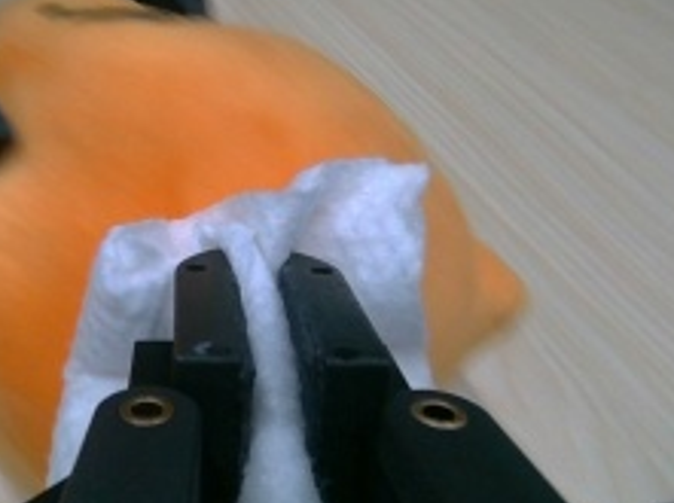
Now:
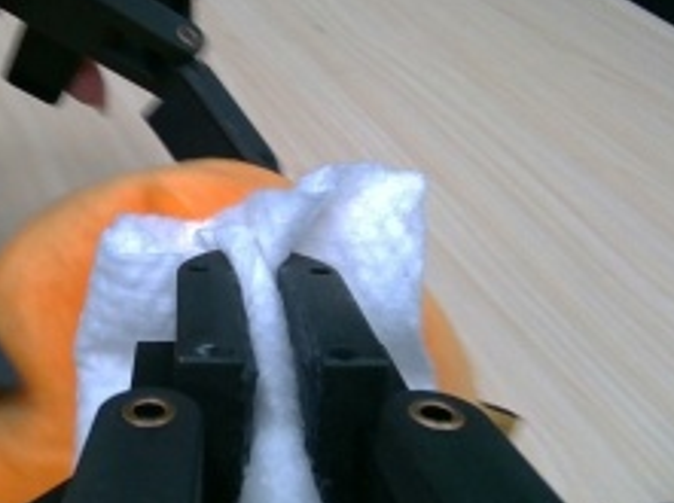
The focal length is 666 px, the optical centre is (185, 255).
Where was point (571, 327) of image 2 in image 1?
[592, 253]
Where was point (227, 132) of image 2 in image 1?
moved
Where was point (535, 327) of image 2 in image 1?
[553, 253]
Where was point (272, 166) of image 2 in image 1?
moved
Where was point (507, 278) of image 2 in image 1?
[522, 203]
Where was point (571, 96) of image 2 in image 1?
[583, 20]
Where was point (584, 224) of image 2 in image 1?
[601, 148]
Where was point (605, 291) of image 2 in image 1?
[626, 216]
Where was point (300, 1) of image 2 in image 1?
out of view
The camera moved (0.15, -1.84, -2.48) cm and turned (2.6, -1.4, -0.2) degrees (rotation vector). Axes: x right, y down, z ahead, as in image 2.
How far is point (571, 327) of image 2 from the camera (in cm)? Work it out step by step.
Same point in image 1: (592, 253)
Lens distortion: small
Without the rotation = (592, 253) rotated by (-2.6, 1.4, 0.2) degrees = (615, 285)
Parallax in x = 615 - 571 = 44 px
Pixels from centre = 615 - 185 = 430 px
Depth = (focal length * move right - pixels from centre * move ahead) / parallax = (666 * 0.15 - 430 * (-2.48)) / 44 = (99.9 - (-1066.4)) / 44 = 1166.3 / 44 = 26.5 cm
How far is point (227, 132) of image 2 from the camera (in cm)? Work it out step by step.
Same point in image 1: it moved, so can't triangulate
Estimated depth: about 16.2 cm
